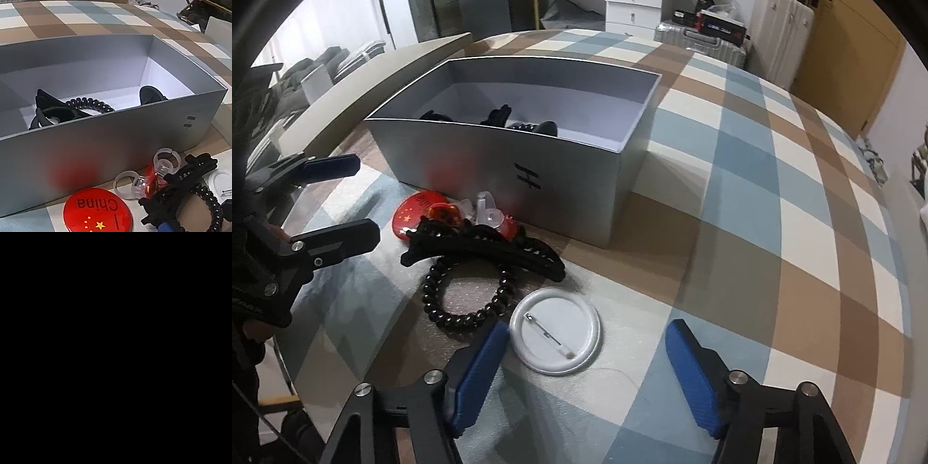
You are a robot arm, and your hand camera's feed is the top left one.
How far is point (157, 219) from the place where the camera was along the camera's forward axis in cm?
13.4

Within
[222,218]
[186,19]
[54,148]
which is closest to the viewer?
[54,148]

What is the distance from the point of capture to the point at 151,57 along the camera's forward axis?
246 mm

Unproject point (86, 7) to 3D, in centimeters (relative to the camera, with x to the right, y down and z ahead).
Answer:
(-5.5, -25.1, 51.9)

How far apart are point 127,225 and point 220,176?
10.9cm

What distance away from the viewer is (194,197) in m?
0.176

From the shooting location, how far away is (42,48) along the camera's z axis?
0.595ft

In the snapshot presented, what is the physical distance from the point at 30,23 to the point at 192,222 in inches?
14.85

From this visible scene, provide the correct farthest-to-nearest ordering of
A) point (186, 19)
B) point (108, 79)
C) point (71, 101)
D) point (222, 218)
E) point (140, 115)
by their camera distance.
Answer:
point (186, 19)
point (108, 79)
point (71, 101)
point (222, 218)
point (140, 115)

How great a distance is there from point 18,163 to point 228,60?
0.487 meters

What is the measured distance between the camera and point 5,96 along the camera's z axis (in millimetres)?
186

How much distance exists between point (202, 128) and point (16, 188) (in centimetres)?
15.1

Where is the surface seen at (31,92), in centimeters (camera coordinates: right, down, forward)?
(-7.1, -2.2, 19.9)

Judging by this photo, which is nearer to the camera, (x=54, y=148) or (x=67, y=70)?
(x=54, y=148)

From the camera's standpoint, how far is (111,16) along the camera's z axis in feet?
1.607

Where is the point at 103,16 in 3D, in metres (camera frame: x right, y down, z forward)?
(-0.016, -0.207, 0.479)

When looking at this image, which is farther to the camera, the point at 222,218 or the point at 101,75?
the point at 101,75

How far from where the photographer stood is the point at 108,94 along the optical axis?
24.5cm

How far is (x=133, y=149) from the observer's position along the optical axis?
15.5 cm

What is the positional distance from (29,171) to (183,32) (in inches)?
20.33

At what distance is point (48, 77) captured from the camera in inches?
7.91

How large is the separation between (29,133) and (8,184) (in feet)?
0.113

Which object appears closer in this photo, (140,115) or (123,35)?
(140,115)
